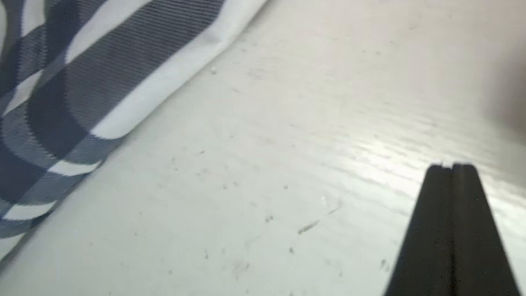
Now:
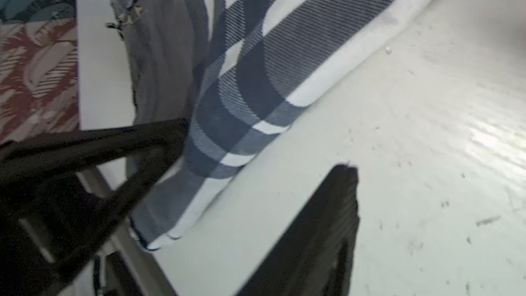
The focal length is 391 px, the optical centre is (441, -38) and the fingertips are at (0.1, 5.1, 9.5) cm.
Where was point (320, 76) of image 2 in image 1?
[133, 103]
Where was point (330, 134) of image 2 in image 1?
[152, 166]
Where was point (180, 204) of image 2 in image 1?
out of view
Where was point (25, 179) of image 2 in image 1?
out of view
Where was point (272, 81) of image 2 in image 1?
[74, 113]
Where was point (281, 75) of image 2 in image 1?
[85, 106]
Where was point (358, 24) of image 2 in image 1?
[178, 44]
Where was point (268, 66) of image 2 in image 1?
[70, 97]
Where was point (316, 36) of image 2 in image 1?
[130, 60]
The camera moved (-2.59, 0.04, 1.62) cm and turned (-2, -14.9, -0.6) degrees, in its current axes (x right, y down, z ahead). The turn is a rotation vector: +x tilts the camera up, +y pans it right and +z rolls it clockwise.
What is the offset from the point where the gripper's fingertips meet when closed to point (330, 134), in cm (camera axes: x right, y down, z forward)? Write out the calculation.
In image 1: (152, 166)
Lens distortion: small
Corrected for the turn = (152, 166) rotated by (2, 14.9, 0.6) degrees = (288, 121)
Shift in x = 288 - 330 = -42 px
Pixels from centre = 288 - 441 = -153 px
Depth = (focal length * move right - pixels from centre * move ahead) / shift = (391 * (-2.59) - (-153) * 1.62) / (-42) = (-1012.69 - (-247.86)) / (-42) = -764.83 / (-42) = 18.2 cm
Right of the camera ~ -5.2 cm
Down from the camera ~ 7.4 cm
Offset = (right, down, depth) - fingertips = (-5.2, 7.4, 18.2) - (0.1, 5.1, 9.5) = (-5.3, 2.3, 8.7) cm
Between the fingers? no
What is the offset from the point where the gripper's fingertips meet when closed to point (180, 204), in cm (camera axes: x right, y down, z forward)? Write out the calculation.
In image 1: out of view, so can't triangulate
Depth ~ 26.3 cm
Right of the camera ~ -17.7 cm
Down from the camera ~ 15.2 cm
Offset = (right, down, depth) - fingertips = (-17.7, 15.2, 26.3) - (0.1, 5.1, 9.5) = (-17.8, 10.1, 16.8) cm
Between the fingers? no
